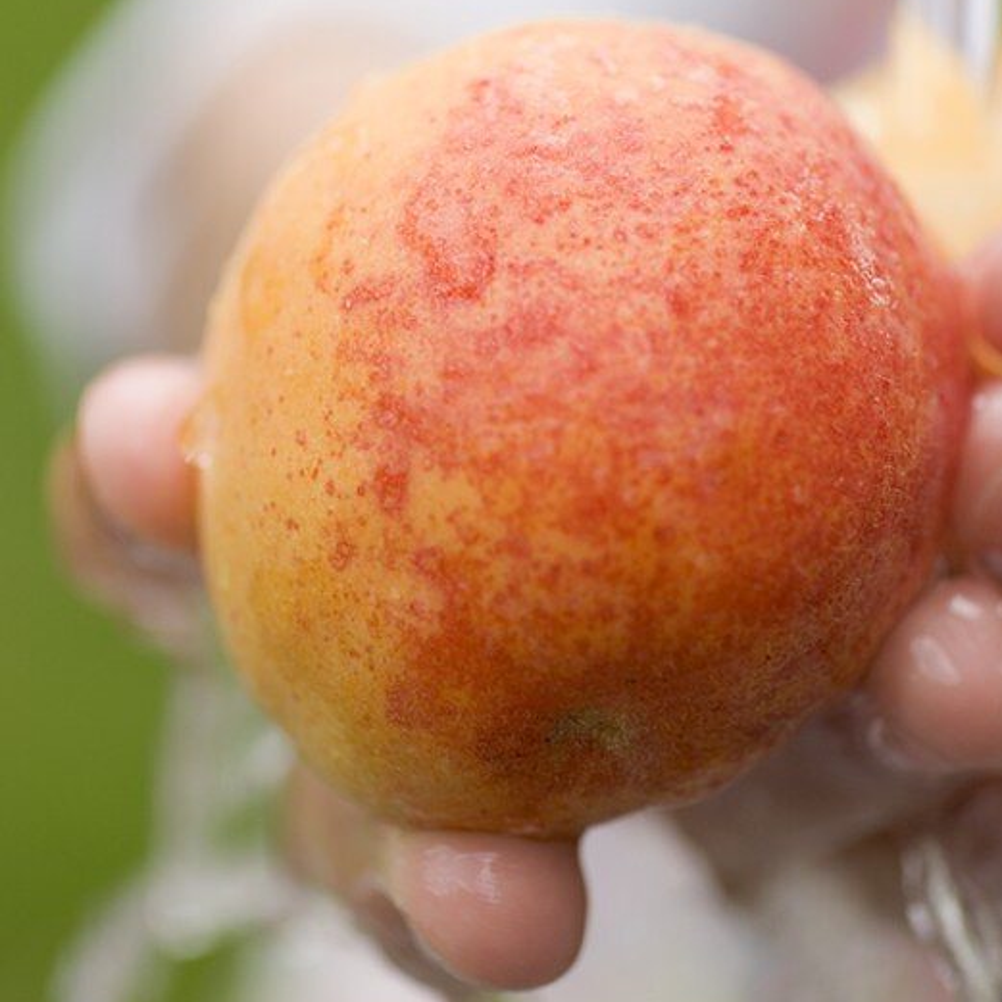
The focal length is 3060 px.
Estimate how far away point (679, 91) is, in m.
0.224
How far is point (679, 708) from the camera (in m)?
0.218
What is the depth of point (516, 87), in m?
0.223
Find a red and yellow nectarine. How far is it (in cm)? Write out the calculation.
Pixel: (572, 424)
Edge pixels: (362, 797), (776, 62)
Size in the image = √((776 − 362)² + (797 − 62)²) = 844 px
Actual size ≈ 6.0 cm
Distance from the camera = focal length × actual size / size in the image = 3060 × 6.0 / 844 = 21.8 cm
